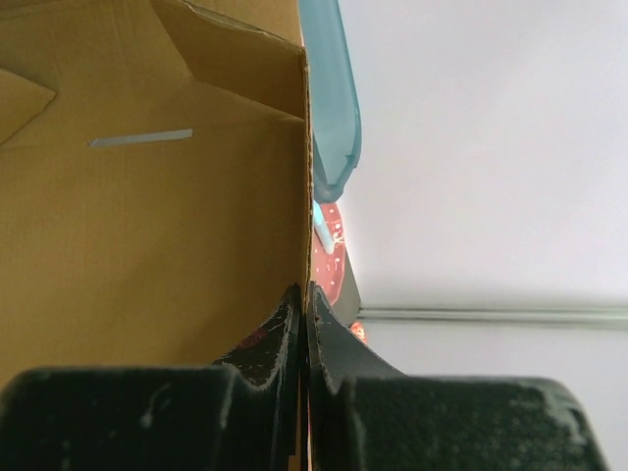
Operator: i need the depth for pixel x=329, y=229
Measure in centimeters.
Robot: approximately 64.4 centimeters
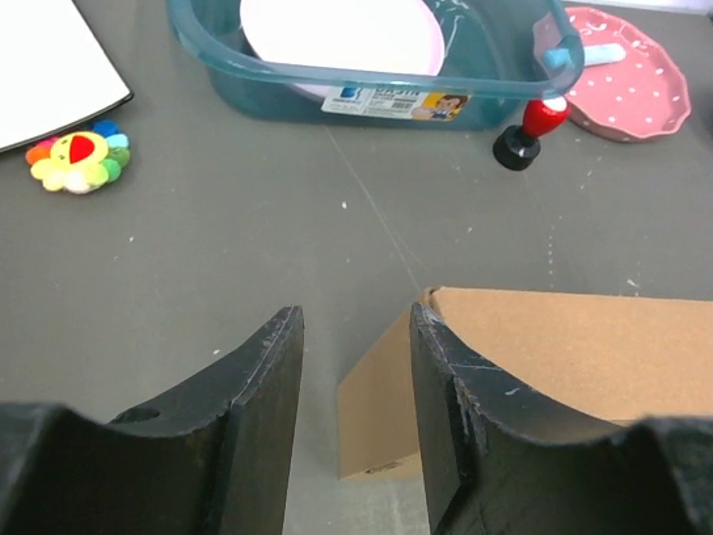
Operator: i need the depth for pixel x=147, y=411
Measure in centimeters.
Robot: approximately 7.5 centimeters
